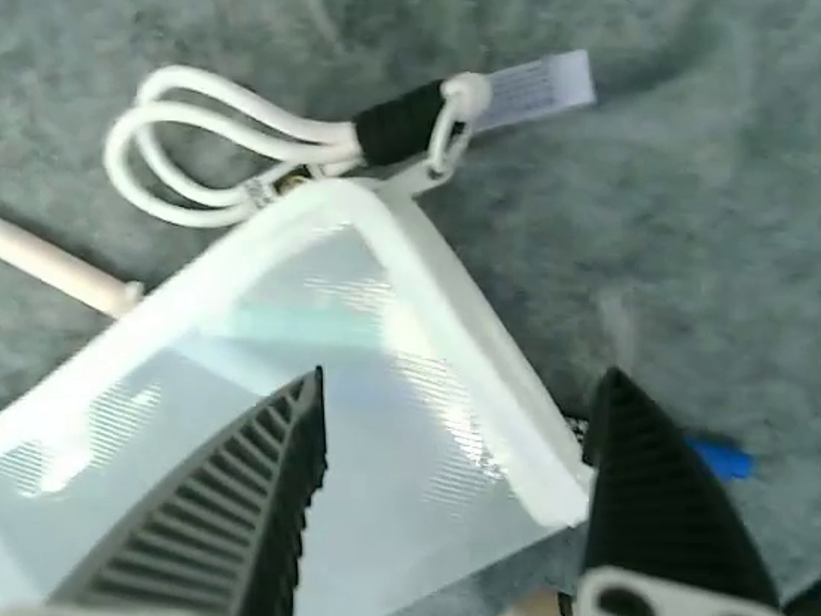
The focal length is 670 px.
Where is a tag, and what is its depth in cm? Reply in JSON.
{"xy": [537, 85], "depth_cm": 20.6}
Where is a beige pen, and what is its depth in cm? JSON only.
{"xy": [42, 261], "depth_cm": 22.0}
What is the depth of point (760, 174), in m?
0.21
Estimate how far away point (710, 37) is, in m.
0.20
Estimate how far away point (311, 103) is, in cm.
21.2
